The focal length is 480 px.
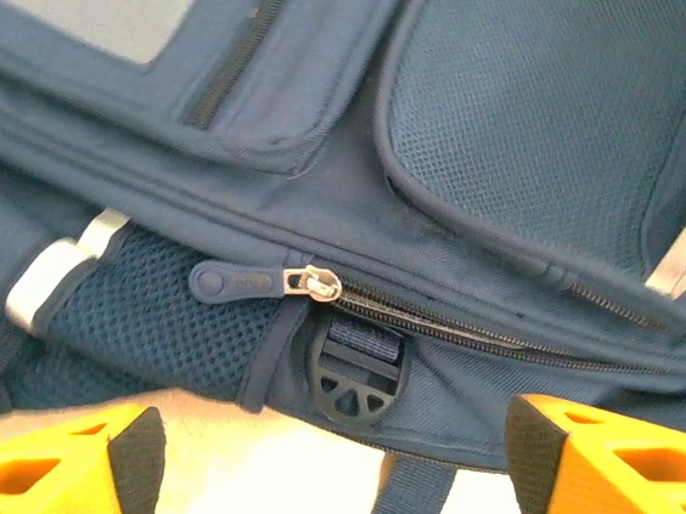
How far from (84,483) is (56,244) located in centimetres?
8.5

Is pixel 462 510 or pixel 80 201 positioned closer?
pixel 80 201

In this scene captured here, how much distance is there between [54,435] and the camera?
0.250ft

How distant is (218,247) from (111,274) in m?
0.032

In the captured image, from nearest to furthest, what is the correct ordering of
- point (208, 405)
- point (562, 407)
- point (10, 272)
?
point (562, 407) < point (10, 272) < point (208, 405)

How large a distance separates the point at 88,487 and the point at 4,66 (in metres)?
0.129

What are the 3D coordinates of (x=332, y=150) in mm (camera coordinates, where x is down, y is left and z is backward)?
(-32, 3, -142)

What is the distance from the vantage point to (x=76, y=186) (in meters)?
0.131

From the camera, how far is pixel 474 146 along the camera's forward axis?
132mm

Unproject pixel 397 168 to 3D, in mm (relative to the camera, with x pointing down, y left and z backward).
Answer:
(-23, -14, -126)

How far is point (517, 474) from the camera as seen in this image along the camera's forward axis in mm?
92

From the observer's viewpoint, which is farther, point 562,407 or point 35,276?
point 35,276

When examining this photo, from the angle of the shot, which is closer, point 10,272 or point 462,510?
point 10,272

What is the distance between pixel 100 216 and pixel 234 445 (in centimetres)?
9.8

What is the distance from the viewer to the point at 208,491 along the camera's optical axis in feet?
0.570

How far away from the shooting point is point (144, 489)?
0.086 m

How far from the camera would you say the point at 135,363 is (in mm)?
128

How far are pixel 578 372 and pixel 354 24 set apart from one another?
129 millimetres

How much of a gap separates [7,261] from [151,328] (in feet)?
0.138

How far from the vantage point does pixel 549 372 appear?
149 millimetres

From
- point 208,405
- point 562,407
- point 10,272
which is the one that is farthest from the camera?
point 208,405

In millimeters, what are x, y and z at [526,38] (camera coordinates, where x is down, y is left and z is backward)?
(-67, -56, -146)

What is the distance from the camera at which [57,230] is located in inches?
5.37
